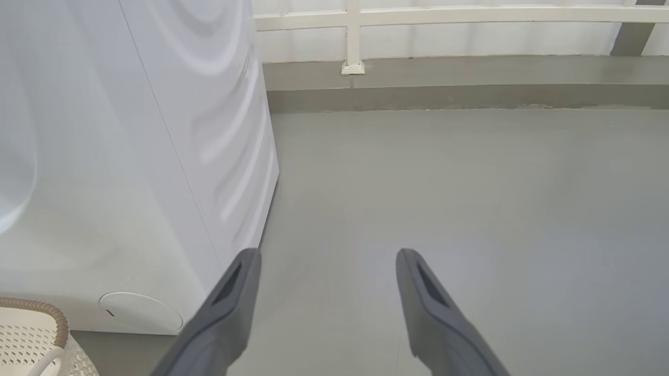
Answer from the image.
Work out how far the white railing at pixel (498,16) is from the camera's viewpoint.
925mm

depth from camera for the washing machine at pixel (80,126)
239mm

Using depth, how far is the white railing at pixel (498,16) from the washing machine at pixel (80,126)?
1004mm

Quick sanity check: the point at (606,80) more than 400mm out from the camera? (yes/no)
yes

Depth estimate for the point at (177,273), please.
347mm

